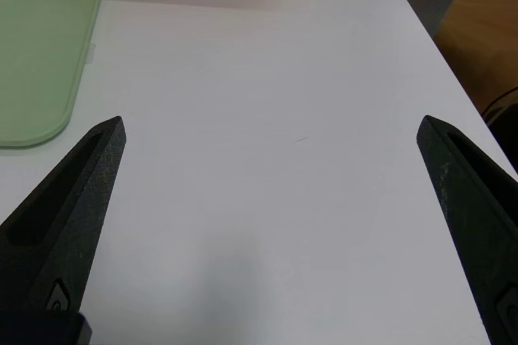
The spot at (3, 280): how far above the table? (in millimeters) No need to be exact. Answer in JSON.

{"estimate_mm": 184}

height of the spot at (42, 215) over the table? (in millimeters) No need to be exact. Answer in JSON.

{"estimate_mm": 175}

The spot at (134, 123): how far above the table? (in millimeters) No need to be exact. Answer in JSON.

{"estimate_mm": 0}

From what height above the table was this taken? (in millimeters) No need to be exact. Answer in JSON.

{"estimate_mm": 253}

